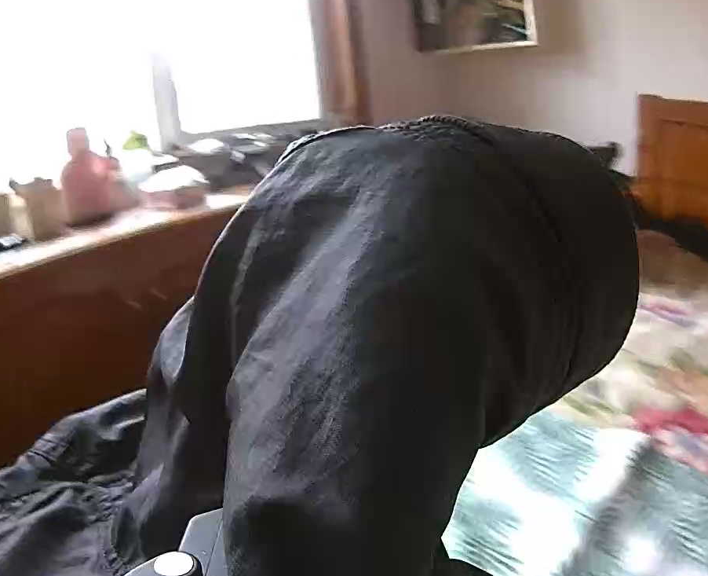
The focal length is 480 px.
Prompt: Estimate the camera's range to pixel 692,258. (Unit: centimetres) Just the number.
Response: 115.5

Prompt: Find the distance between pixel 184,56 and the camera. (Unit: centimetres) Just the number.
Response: 133.3

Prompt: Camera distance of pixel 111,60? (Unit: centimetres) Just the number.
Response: 117.2

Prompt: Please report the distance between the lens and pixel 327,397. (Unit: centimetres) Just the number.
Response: 7.3

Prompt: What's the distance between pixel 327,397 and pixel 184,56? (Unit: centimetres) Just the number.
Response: 155.6

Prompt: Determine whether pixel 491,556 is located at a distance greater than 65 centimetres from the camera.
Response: no

